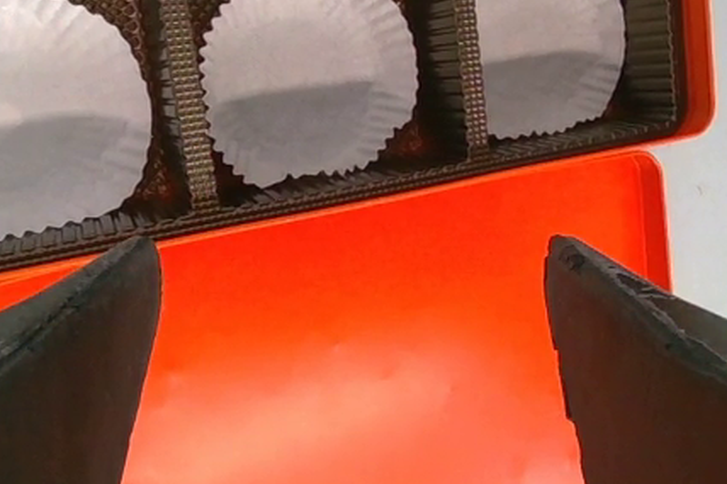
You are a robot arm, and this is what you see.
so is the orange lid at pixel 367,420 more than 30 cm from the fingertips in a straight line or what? No
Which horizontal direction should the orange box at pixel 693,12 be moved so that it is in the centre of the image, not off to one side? left
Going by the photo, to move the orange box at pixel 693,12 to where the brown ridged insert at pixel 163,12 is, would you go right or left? left
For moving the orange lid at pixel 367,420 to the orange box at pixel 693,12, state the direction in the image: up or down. up
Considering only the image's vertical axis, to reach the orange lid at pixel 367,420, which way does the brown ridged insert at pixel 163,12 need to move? down
